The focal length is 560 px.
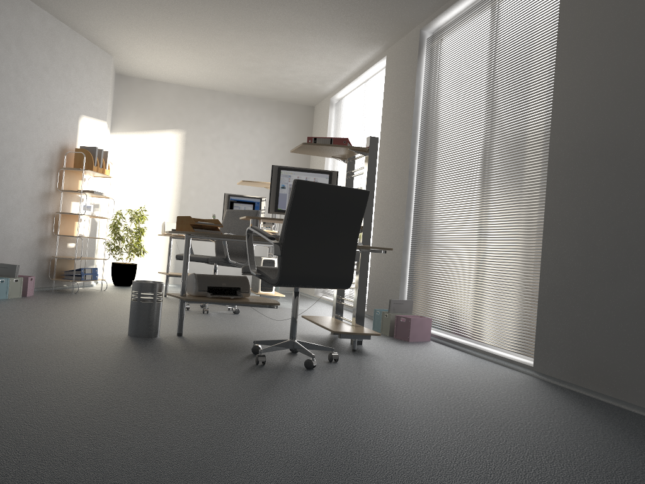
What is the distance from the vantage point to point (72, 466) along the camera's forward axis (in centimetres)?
157

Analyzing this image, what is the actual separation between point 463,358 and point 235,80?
215 inches

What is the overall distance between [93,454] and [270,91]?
720 centimetres

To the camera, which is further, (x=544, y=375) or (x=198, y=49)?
(x=198, y=49)

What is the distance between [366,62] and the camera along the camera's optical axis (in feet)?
22.1

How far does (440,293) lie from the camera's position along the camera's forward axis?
4.83 meters

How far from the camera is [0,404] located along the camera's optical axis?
208 cm

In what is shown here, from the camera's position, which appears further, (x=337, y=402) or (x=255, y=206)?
(x=255, y=206)

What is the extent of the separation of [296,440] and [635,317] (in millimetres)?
1923

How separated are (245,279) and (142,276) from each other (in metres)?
4.47

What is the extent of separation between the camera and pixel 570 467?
1.89 meters

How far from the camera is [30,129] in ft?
19.2

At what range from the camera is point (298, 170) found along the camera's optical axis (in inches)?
170

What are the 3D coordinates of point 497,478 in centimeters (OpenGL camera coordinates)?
(55, -74, -175)

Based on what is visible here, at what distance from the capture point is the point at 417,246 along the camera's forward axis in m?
5.30

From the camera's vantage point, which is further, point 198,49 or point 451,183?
point 198,49

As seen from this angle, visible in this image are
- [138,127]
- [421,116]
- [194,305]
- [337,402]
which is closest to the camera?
[337,402]

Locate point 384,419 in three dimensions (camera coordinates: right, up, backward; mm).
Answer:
(254, -726, -2286)

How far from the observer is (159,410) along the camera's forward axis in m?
2.16

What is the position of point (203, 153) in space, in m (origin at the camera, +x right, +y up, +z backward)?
(-1.79, 1.33, -8.40)

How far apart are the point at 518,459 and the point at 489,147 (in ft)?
9.41

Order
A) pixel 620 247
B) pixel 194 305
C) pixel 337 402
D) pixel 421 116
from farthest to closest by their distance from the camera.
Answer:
1. pixel 194 305
2. pixel 421 116
3. pixel 620 247
4. pixel 337 402

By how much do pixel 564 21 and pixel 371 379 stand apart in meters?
2.53
